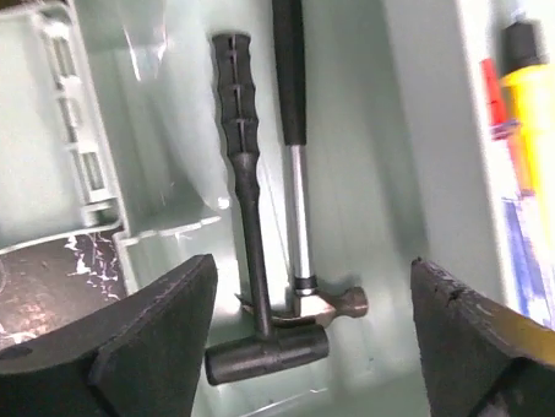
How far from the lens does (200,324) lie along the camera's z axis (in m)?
0.133

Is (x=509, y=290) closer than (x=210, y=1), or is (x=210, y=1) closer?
(x=509, y=290)

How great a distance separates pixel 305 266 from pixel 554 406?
0.248 metres

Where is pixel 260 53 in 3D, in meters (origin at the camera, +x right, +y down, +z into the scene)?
(-0.010, -0.098, 0.303)

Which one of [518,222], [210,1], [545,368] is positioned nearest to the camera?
[545,368]

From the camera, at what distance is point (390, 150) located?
32.8cm

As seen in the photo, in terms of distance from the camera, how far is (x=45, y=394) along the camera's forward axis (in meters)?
0.060

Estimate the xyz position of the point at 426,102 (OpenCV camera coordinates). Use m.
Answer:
(0.055, -0.039, 0.171)

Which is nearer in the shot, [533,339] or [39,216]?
[533,339]

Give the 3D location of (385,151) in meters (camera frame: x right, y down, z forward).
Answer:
(0.075, -0.040, 0.327)

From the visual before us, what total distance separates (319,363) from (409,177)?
14.4 cm

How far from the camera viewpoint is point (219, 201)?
0.305 meters

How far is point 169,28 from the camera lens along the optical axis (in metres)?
0.292

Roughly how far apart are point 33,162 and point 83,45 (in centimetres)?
5.0

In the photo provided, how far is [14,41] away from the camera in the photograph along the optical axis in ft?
0.623

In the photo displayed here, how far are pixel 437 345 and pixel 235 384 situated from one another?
8.90 inches

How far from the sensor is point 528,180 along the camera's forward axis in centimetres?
18.2

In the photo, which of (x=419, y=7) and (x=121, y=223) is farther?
(x=121, y=223)

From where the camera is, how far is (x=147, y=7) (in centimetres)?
23.4

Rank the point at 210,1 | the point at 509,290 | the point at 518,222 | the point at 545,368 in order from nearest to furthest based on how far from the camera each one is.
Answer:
the point at 545,368 → the point at 509,290 → the point at 518,222 → the point at 210,1

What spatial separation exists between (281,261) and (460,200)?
16.3 centimetres

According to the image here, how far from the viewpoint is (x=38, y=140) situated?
0.635 feet

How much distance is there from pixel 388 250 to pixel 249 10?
18.4 centimetres
